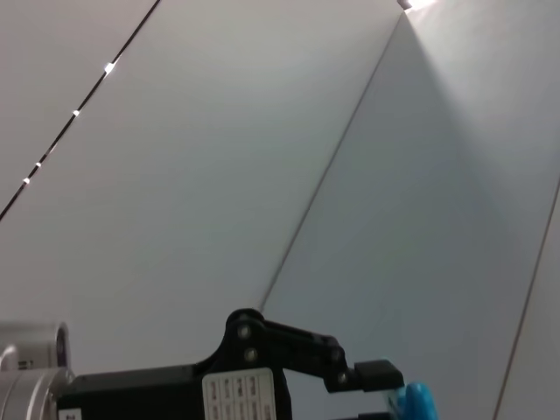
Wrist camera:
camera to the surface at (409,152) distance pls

79.0cm

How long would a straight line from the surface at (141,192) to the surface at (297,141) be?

28.3cm

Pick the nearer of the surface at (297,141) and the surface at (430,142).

the surface at (430,142)

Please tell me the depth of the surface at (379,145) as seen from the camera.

85.8cm

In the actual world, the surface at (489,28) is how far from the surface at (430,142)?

20.8cm

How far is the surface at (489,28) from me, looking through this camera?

81.2cm

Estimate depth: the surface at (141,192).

74.3cm

